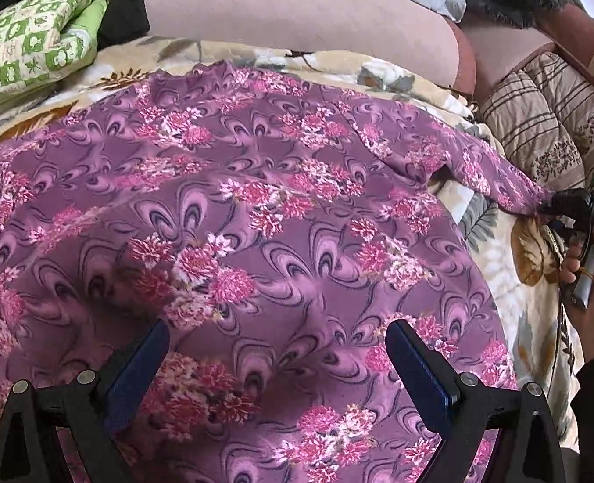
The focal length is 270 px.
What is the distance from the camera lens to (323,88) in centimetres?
32.2

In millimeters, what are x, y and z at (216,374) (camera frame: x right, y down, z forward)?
(-44, 74, 132)

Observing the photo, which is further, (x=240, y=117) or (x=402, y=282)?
(x=240, y=117)

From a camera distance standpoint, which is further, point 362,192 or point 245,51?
point 245,51

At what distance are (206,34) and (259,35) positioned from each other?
8.6cm

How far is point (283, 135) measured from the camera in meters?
0.261

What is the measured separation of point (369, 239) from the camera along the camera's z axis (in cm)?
18.8

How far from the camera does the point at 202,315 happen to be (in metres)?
0.152

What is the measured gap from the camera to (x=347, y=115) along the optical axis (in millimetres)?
295

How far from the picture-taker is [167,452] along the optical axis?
0.100m

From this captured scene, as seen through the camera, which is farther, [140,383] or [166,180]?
[166,180]

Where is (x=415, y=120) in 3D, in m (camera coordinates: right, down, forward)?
(0.163, -0.164, 0.316)

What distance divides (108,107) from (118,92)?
0.088 ft

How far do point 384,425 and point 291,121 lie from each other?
29.2 centimetres

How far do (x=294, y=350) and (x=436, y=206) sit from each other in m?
0.190

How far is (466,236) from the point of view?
0.832ft

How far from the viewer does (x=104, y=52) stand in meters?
0.282

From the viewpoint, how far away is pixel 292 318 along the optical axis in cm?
16.3

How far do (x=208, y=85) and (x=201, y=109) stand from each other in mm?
39

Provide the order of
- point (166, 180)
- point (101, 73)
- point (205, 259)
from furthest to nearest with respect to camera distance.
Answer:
point (101, 73)
point (166, 180)
point (205, 259)

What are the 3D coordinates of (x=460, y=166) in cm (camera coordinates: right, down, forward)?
(19.8, -9.1, 27.4)

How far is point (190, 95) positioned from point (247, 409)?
0.299m

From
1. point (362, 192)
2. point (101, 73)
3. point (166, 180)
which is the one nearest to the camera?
point (166, 180)
